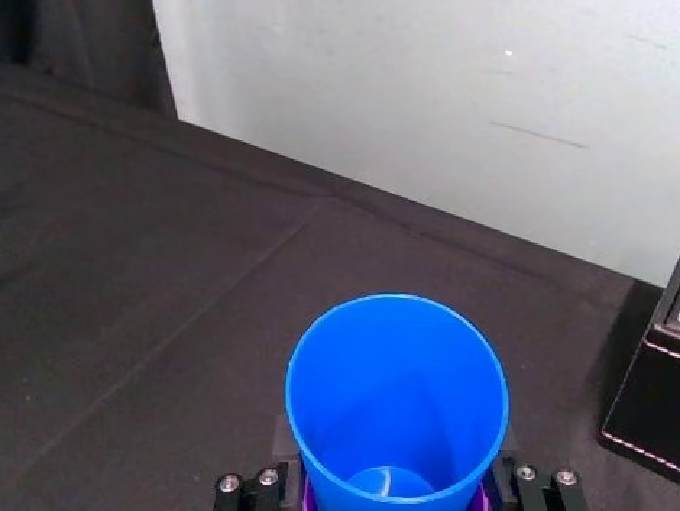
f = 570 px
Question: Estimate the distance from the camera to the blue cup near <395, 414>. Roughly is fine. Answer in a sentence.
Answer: It's 19 cm away.

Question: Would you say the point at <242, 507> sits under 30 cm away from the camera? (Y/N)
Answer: Y

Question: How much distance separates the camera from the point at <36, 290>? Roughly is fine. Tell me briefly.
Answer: 43 cm, roughly.

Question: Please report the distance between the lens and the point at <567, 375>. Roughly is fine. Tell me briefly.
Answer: Estimated at 35 cm.

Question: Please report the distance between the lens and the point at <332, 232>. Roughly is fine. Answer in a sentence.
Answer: I'd estimate 46 cm.

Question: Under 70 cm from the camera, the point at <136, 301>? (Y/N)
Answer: Y

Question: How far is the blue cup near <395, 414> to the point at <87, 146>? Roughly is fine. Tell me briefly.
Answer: About 51 cm, straight-line.

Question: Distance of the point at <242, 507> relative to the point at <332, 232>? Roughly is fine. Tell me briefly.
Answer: About 33 cm, straight-line.

